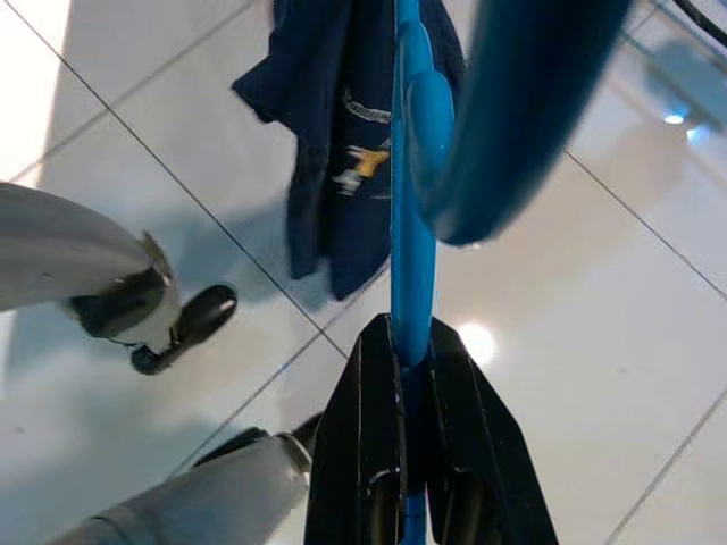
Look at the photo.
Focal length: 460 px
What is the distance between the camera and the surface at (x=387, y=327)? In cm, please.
9.1 cm
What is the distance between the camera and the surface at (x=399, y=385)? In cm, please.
7.7 cm
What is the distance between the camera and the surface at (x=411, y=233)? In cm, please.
8.0 cm
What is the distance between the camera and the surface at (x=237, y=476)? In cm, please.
30.6 cm
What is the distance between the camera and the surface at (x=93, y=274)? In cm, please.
37.6 cm
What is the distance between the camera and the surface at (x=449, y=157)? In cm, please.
6.8 cm
